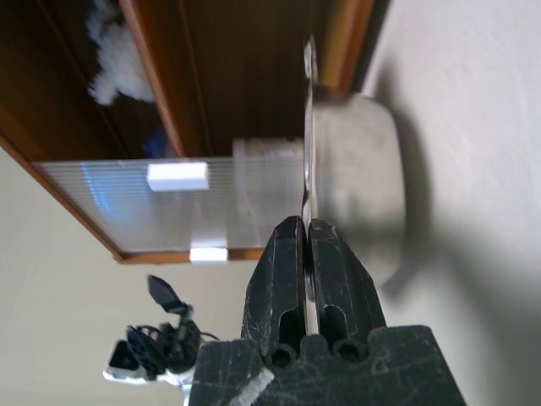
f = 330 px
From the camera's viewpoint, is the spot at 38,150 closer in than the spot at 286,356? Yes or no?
No
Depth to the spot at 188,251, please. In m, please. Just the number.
0.594
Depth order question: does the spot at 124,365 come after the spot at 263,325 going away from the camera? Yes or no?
Yes
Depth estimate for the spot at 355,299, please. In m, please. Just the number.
0.073
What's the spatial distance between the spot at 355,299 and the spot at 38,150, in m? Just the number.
0.469
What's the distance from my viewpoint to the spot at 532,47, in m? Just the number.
0.102
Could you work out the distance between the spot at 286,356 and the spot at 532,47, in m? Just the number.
0.119
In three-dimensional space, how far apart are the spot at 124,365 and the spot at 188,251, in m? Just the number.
0.224
